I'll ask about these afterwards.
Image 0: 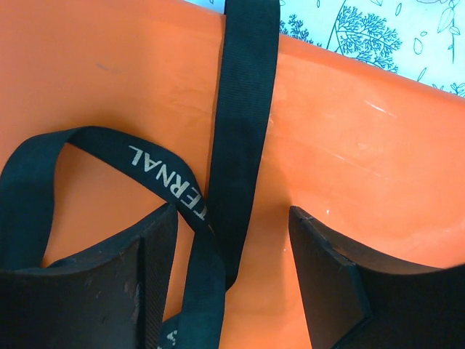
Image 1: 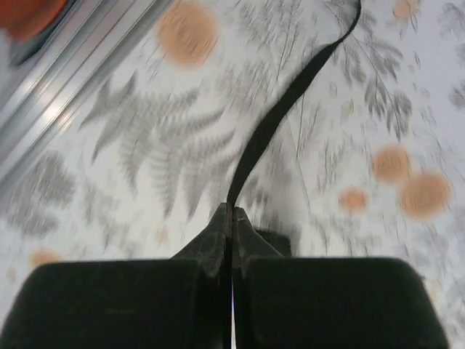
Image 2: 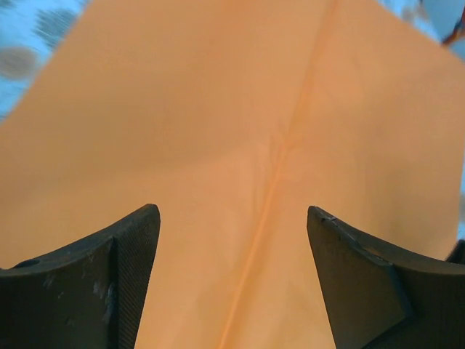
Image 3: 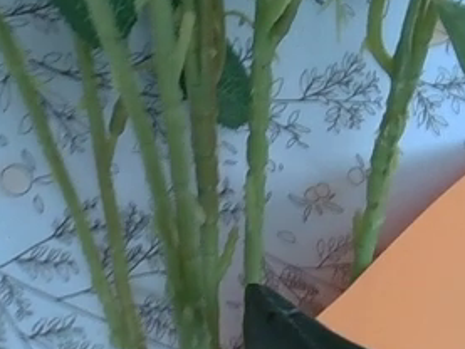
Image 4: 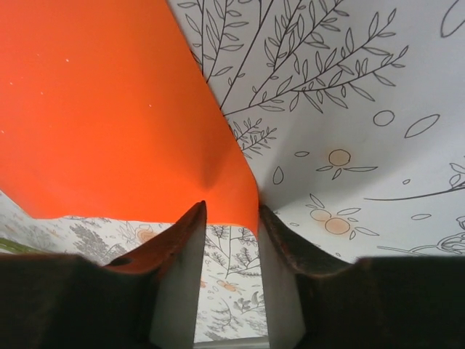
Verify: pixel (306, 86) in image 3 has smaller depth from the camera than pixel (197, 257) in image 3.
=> no
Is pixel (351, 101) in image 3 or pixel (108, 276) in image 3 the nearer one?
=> pixel (108, 276) in image 3
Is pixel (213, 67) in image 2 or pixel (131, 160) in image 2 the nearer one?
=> pixel (131, 160) in image 2
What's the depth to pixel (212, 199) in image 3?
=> about 0.183 m
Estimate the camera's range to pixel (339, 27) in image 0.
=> about 0.157 m
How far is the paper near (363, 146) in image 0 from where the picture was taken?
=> about 0.142 m
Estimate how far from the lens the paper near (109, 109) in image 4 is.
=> about 0.141 m
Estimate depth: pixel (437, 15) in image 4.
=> about 0.070 m
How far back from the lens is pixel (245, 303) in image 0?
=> about 0.167 m
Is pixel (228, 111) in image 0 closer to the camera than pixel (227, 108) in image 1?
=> yes
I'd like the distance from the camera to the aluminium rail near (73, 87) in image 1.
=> about 0.221 m
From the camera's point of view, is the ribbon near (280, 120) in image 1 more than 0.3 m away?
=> no
